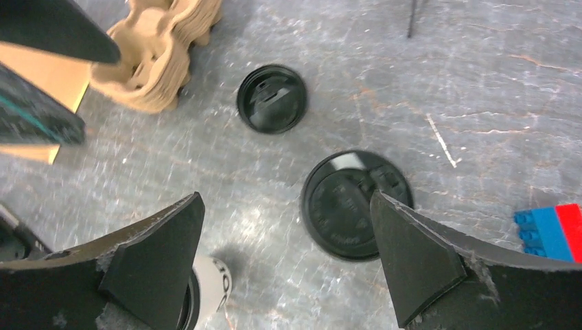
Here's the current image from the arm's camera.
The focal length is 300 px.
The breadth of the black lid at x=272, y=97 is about 9.0 cm.
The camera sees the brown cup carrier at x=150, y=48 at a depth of 39.6 cm.
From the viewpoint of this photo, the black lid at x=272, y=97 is 39.0 cm away.
